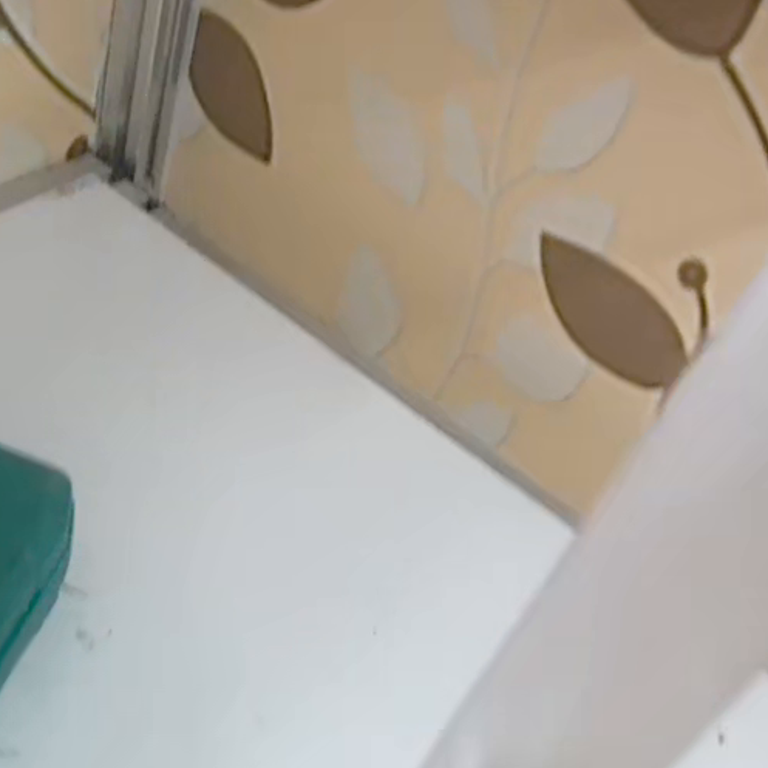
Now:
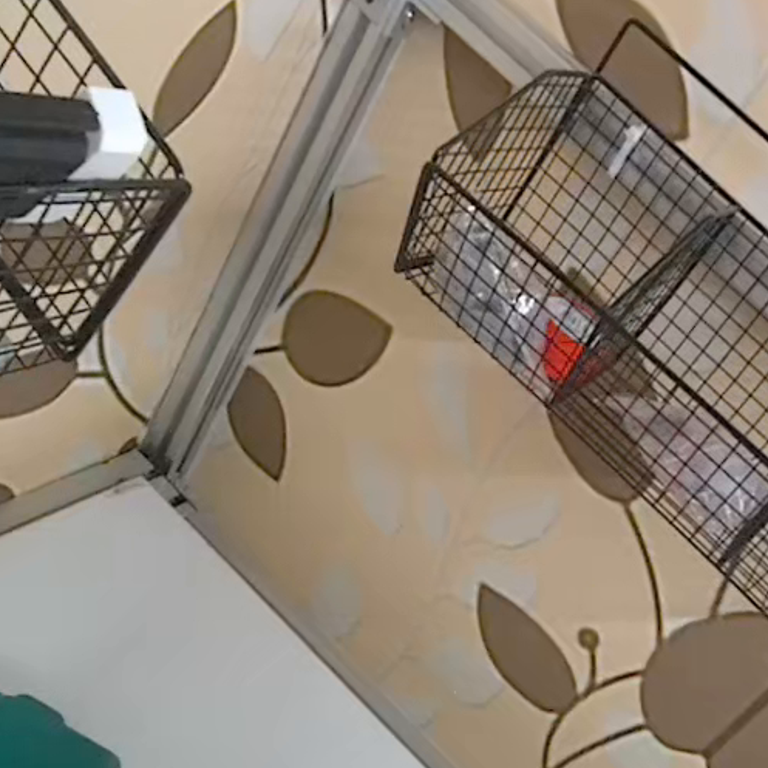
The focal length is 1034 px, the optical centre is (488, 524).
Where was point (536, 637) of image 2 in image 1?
[623, 290]
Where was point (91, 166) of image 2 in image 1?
out of view
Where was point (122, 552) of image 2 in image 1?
[75, 259]
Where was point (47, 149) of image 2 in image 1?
out of view
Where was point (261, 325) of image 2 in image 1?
out of view
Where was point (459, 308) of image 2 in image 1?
out of view
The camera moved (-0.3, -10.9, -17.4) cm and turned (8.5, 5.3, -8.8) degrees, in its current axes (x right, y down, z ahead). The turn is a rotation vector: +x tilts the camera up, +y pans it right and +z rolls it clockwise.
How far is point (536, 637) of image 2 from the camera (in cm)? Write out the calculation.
Match in image 1: (623, 290)
Lens distortion: small, but non-square pixels can throw off triangulation
Estimated depth ≈ 79.4 cm
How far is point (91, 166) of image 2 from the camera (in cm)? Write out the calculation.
Match in image 1: out of view, so can't triangulate
Estimated depth ≈ 27.6 cm
